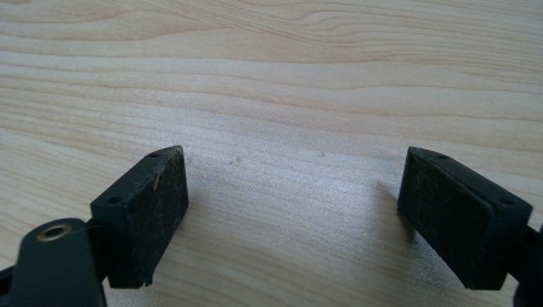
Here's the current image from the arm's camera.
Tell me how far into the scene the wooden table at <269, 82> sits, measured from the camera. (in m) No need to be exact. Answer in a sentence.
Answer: The camera is 0.13 meters from the wooden table at <269, 82>.
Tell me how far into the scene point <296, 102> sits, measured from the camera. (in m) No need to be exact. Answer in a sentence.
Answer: The camera is 0.13 meters from point <296, 102>.
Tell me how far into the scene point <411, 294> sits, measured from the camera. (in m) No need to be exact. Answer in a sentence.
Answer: The camera is 0.09 meters from point <411, 294>.
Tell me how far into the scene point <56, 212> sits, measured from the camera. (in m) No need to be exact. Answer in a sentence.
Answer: The camera is 0.10 meters from point <56, 212>.
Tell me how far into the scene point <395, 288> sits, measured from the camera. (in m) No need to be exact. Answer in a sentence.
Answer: The camera is 0.09 meters from point <395, 288>.
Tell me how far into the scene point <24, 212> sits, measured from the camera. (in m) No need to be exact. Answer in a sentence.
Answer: The camera is 0.10 meters from point <24, 212>.
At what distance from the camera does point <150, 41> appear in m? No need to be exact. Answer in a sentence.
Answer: It's 0.14 meters away.
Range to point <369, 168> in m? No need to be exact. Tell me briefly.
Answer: Looks like 0.11 meters.
